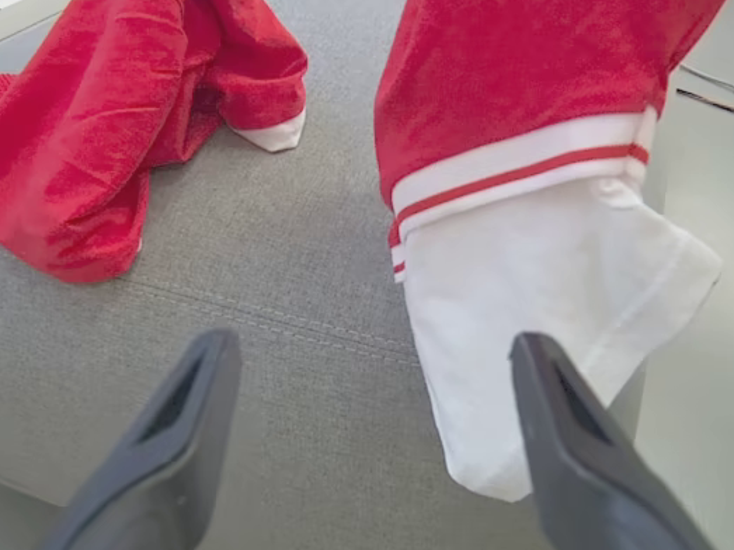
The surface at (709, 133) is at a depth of 1225 millimeters.
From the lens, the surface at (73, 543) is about 70 millimeters away.
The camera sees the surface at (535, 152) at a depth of 203 millimeters.
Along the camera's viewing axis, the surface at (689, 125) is 1249 millimeters out.
